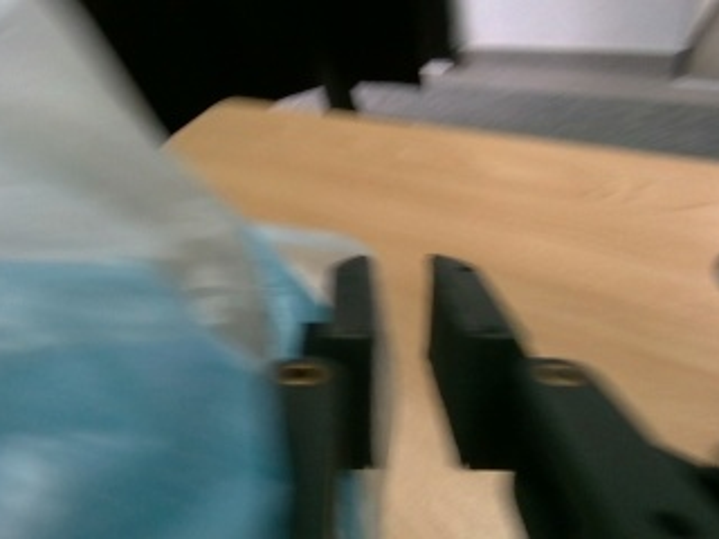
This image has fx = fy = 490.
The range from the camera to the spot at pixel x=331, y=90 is 157.3 cm.
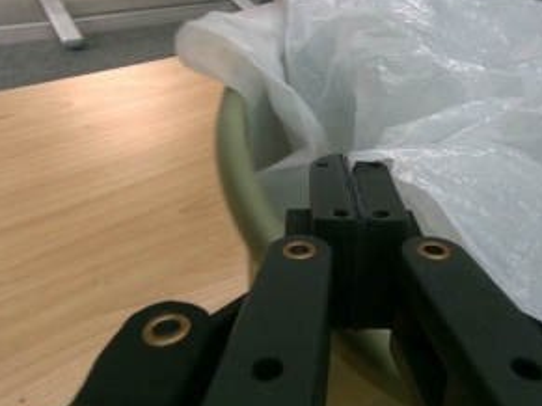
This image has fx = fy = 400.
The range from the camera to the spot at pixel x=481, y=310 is 5.8 cm.
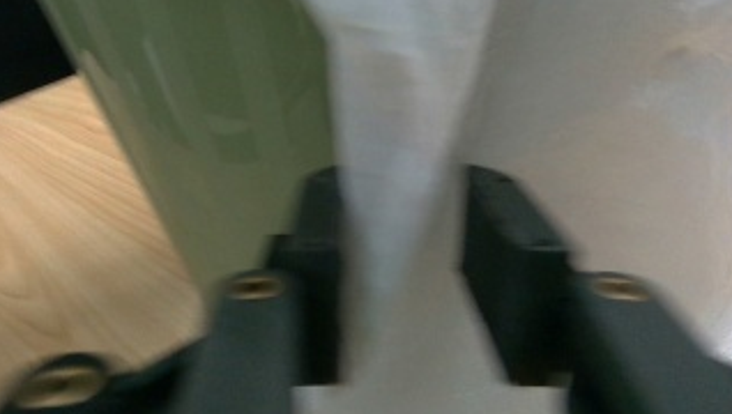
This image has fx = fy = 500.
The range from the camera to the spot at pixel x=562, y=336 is 7.1 cm.
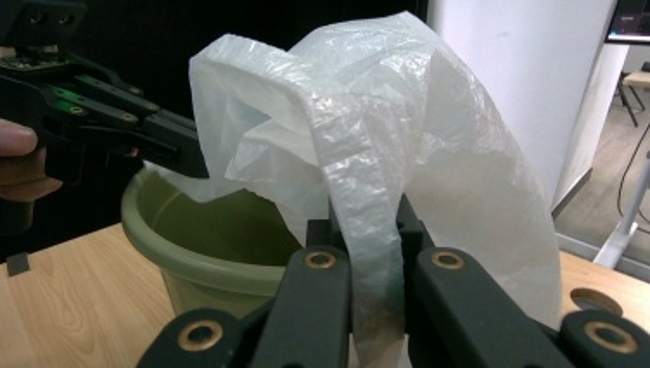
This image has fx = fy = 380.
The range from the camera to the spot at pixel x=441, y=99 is 12.0 cm.
